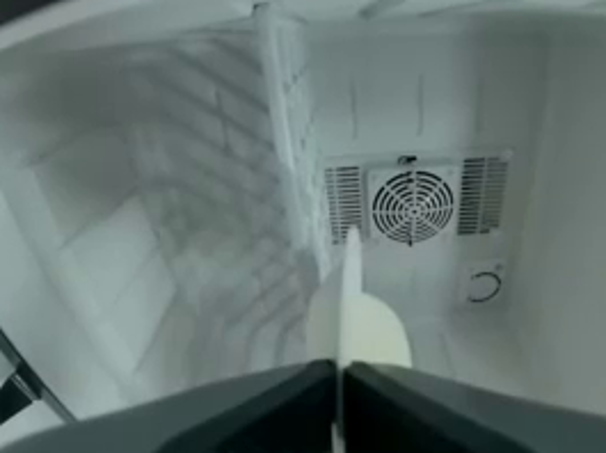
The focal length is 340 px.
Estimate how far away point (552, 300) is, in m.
0.303
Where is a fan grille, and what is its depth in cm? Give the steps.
Position in the image: (412, 204)
Opposite edges: (375, 225), (448, 188)
Span in the image = √((448 - 375)² + (225 - 188)²) = 82 px
Physical span ≈ 7.9 cm
Distance = focal length · physical span / span in the image = 340 · 7.9 / 82 = 32.8 cm
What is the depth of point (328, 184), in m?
0.325
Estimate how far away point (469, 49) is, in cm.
26.8
